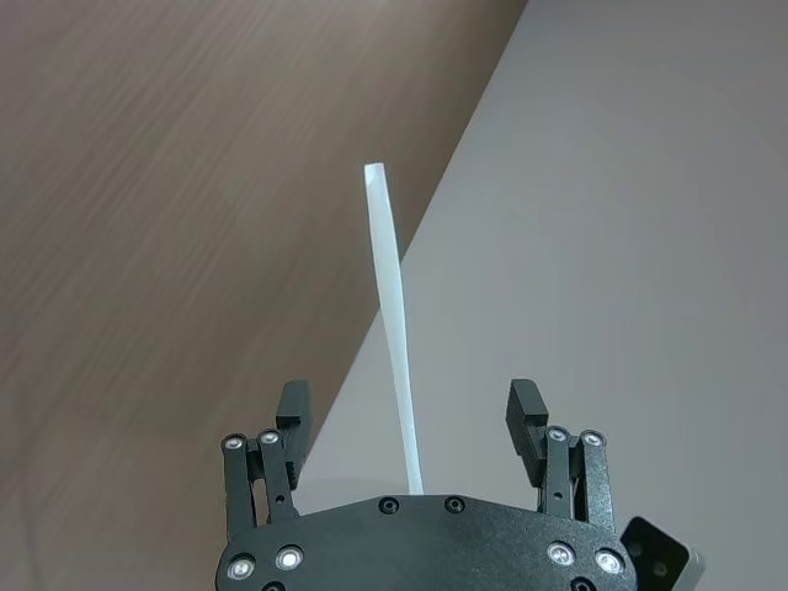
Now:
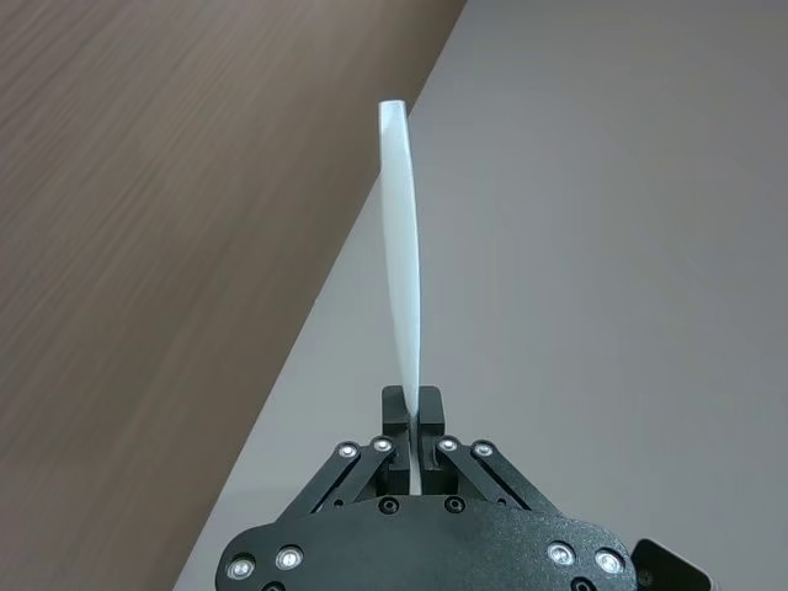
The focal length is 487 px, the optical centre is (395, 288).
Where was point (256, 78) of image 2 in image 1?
[314, 124]
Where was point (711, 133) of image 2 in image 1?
[767, 119]
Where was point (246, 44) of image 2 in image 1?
[303, 99]
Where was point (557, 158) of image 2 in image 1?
[604, 159]
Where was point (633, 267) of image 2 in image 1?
[680, 263]
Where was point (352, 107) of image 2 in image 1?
[405, 132]
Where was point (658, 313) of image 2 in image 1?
[705, 307]
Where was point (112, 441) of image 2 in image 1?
[217, 431]
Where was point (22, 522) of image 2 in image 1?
[156, 490]
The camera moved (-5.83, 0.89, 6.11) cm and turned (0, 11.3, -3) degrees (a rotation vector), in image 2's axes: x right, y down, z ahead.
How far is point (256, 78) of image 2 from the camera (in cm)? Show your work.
In image 1: (314, 124)
Lens distortion: small
Without the rotation = (314, 124) rotated by (0, -11.3, 3) degrees = (220, 108)
Disparity in x = 220 - 256 = -36 px
Pixels from centre = 220 - 395 = -175 px
Depth = (focal length * move right - pixels from centre * move ahead) / disparity = (487 * (-5.83) - (-175) * 6.11) / (-36) = (-2839.21 - (-1069.25)) / (-36) = -1769.96 / (-36) = 49.2 cm
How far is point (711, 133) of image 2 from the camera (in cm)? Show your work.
In image 1: (767, 119)
Lens distortion: small
Without the rotation = (767, 119) rotated by (0, -11.3, 3) degrees = (640, 154)
Disparity in x = 640 - 711 = -71 px
Pixels from centre = 640 - 395 = 245 px
Depth = (focal length * move right - pixels from centre * move ahead) / disparity = (487 * (-5.83) - 245 * 6.11) / (-71) = (-2839.21 - 1496.95) / (-71) = -4336.16 / (-71) = 61.1 cm
